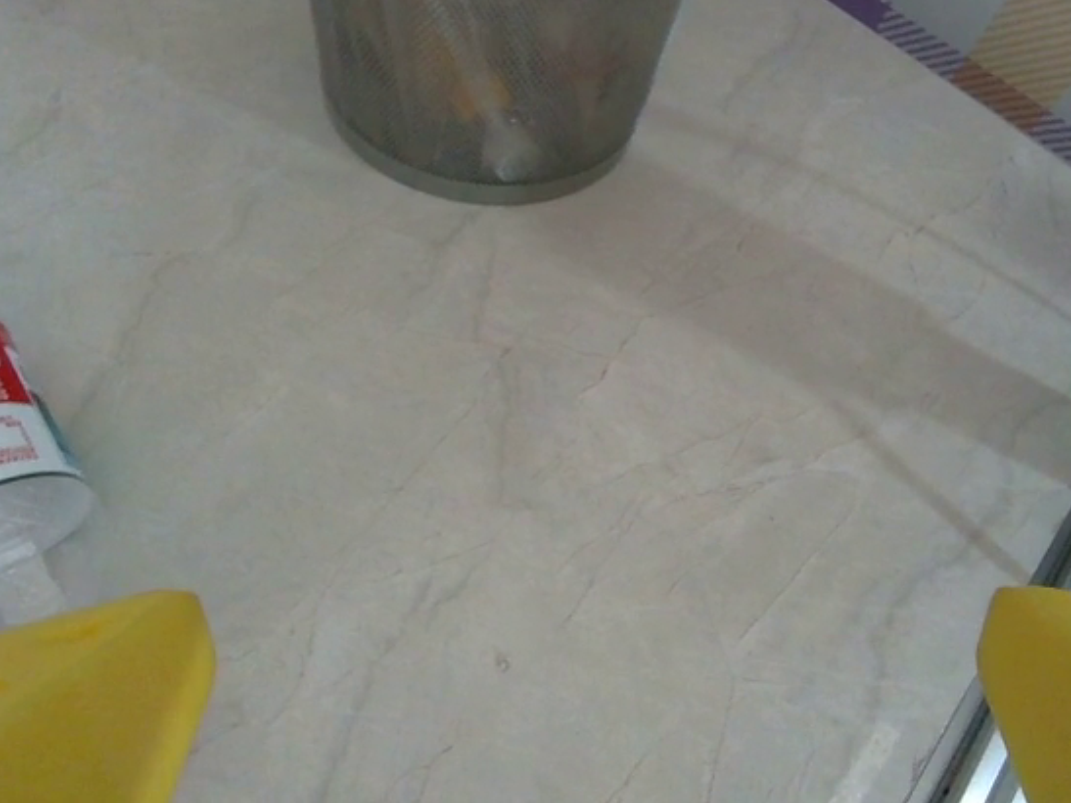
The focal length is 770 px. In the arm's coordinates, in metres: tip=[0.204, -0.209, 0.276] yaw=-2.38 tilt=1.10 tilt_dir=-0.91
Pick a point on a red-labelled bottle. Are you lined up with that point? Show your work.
Red-labelled bottle: pixel (12, 435)
Where the gripper would land if it went straight down: below the picture
Gap right in the picture: about -0.184 m
Gap up in the picture: about 0.116 m
Picture right, in the arm's axes = (cos(yaw), sin(yaw)) = (cos(-2.38), sin(-2.38)) = (-0.724, -0.690)
Picture up, in the arm's axes = (-sin(yaw), cos(yaw)) = (0.690, -0.724)
Move = gap right * picture right + gap up * picture up = -0.184 * (-0.724, -0.690) + 0.116 * (0.690, -0.724) = (0.213, 0.043) m
Goal = tip + move = (0.204, -0.209) + (0.213, 0.043) = (0.417, -0.166) m
Distance to move = sqrt(0.213^2 + 0.043^2) = 0.217 m
Lined up (within 0.02 m)? 0.217 >= 0.02, so no
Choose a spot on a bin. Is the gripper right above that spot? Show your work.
Bin: pixel (482, 44)
Where the gripper would land if it went straight down: below the picture
Gap right in the picture: about -0.027 m
Gap up in the picture: about 0.313 m
Picture right, in the arm's axes = (cos(yaw), sin(yaw)) = (cos(-2.38), sin(-2.38)) = (-0.724, -0.690)
Picture up, in the arm's axes = (-sin(yaw), cos(yaw)) = (0.690, -0.724)
Move = gap right * picture right + gap up * picture up = -0.027 * (-0.724, -0.690) + 0.313 * (0.690, -0.724) = (0.236, -0.208) m
Goal = tip + move = (0.204, -0.209) + (0.236, -0.208) = (0.440, -0.417) m
Distance to move = sqrt(0.236^2 + (-0.208)^2) = 0.315 m
Lined up (within 0.02 m)? 0.315 >= 0.02, so no
